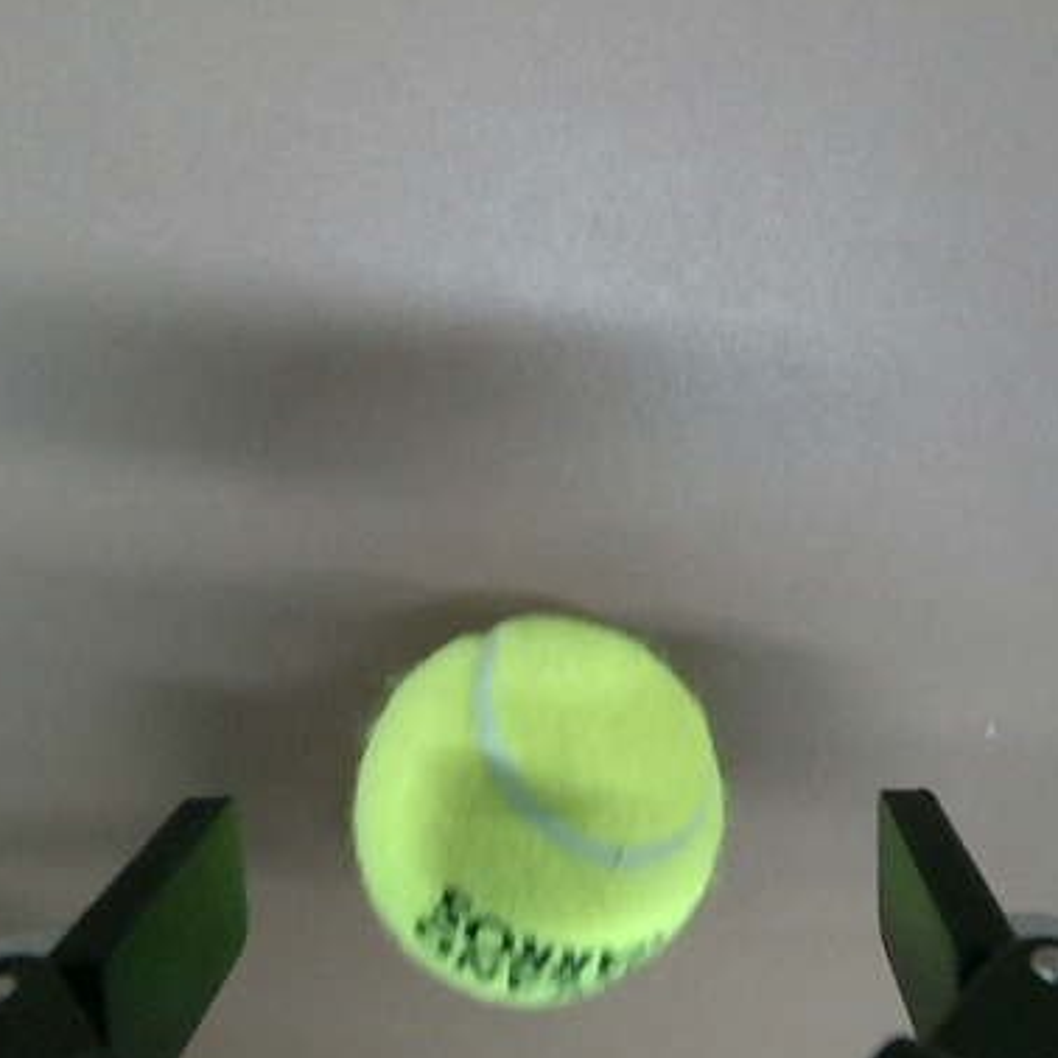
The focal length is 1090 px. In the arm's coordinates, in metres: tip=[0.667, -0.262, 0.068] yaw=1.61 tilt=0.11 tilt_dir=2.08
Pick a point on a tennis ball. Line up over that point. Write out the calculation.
Tennis ball: pixel (535, 796)
Where the gripper would land: (558, 779)
Offset right in the image ≈ -0.004 m
Offset up in the image ≈ -0.003 m
Image right, in the arm's axes = (cos(yaw), sin(yaw)) = (cos(1.61), sin(1.61)) = (-0.039, 0.999)
Image up, in the arm's axes = (-sin(yaw), cos(yaw)) = (-0.999, -0.039)
Move = offset right × image right + offset up × image up = -0.004 × (-0.039, 0.999) + (-0.003) × (-0.999, -0.039) = (0.003, -0.004) m
Goal = tip + move = (0.667, -0.262) + (0.003, -0.004) = (0.670, -0.266) m
Distance to move = √(0.003² + (-0.004)²) = 0.005 m
Already lined up (within 0.02 m)? 0.005 < 0.02, so yes
